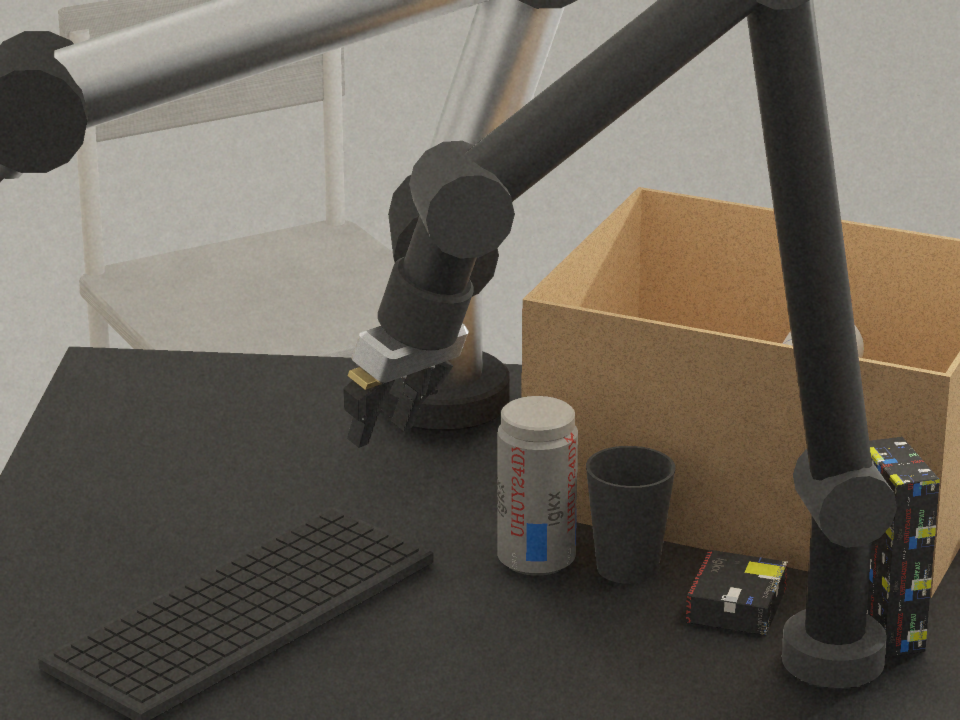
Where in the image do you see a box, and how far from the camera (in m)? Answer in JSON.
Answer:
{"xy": [904, 548], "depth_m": 2.283}

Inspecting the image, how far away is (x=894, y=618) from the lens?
7.584 feet

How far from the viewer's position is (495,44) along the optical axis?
257.1 centimetres

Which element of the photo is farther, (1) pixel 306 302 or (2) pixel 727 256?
(1) pixel 306 302

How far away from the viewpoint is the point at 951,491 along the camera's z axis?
2.417 m

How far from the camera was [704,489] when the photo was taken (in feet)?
8.107

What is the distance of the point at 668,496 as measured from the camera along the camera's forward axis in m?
2.414

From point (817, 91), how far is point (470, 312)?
0.705 meters

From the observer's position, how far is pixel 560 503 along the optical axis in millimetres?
2422

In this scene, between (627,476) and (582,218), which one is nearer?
(627,476)

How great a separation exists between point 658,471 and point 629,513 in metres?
0.067

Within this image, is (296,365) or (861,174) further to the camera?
(861,174)

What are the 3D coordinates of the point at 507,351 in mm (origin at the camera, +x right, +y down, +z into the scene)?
(48, -15, 4671)

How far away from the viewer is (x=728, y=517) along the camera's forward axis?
247.3cm

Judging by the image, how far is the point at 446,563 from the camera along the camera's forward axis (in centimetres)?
247.4

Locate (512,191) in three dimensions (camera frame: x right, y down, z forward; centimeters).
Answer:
(2.4, -12.5, 200.9)

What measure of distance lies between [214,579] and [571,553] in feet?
1.064

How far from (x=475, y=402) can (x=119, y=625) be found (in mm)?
511
